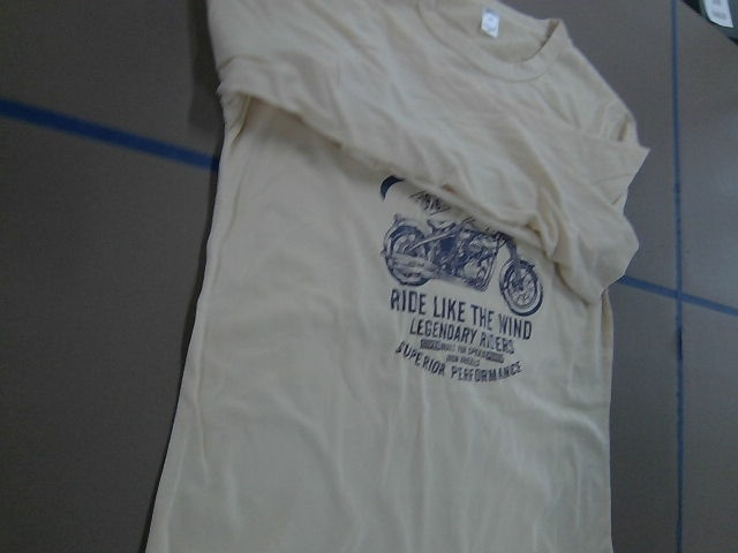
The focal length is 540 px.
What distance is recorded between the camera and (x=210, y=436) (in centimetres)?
31.8

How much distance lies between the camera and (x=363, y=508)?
365 mm

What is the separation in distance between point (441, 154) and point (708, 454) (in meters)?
0.49

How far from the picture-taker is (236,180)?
342mm

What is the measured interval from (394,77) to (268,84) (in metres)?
0.12

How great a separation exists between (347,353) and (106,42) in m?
0.24

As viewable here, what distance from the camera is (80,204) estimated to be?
0.963ft

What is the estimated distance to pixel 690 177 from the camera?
2.146 ft

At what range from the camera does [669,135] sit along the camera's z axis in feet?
2.10

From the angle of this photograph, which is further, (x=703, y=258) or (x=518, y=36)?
(x=703, y=258)

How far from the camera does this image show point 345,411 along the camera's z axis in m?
0.37

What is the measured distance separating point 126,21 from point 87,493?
0.27m

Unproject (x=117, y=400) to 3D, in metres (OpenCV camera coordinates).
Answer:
(-0.138, 0.066, 0.294)

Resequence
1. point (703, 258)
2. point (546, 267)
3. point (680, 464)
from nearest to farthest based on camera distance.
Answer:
1. point (546, 267)
2. point (680, 464)
3. point (703, 258)

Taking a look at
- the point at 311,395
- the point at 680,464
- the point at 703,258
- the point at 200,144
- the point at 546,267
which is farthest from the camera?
the point at 703,258

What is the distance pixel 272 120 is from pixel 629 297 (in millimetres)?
412

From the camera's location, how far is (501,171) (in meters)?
0.47

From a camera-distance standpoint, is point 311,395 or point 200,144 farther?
point 311,395

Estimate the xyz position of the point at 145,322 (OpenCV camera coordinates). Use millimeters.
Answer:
(-128, 24, 306)

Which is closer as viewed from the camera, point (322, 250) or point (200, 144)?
point (200, 144)

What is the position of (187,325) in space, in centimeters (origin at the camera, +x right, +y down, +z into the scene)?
(-10.8, 2.7, 31.9)

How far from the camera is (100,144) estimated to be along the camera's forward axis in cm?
30.3

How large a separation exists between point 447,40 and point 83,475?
416 millimetres
